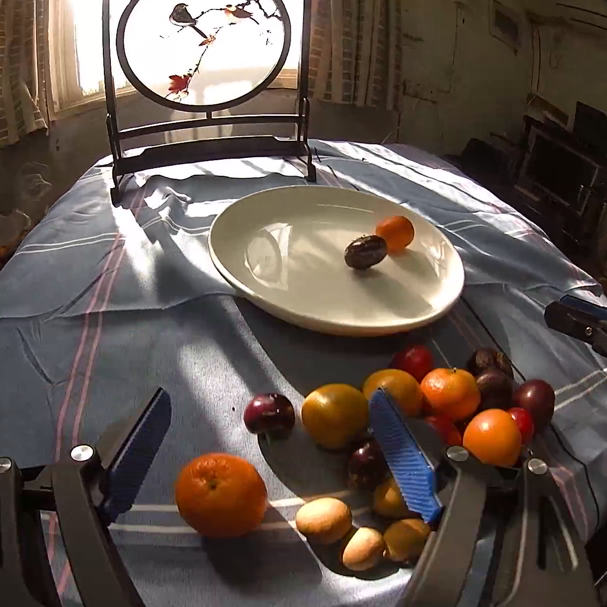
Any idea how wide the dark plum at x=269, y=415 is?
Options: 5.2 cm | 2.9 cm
2.9 cm
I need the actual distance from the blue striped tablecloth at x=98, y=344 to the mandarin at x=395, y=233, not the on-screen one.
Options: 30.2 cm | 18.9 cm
30.2 cm
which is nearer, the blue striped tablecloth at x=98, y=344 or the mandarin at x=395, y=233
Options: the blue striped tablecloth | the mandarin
the blue striped tablecloth
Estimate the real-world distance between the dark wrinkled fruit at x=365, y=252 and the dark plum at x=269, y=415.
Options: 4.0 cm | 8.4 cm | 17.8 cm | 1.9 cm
17.8 cm
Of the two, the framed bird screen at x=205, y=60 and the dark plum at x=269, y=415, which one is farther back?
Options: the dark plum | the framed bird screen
the framed bird screen
